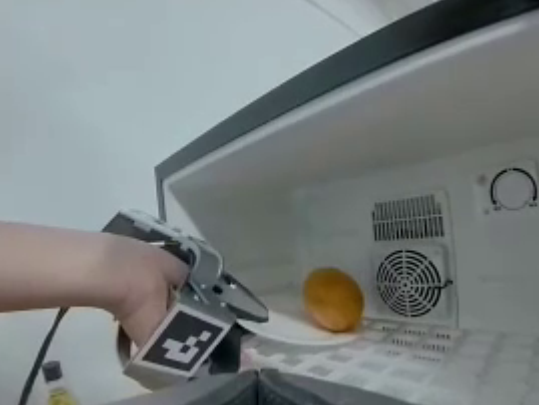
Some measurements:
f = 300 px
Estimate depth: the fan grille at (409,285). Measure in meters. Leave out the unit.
0.316
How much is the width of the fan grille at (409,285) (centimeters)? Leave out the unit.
7.9
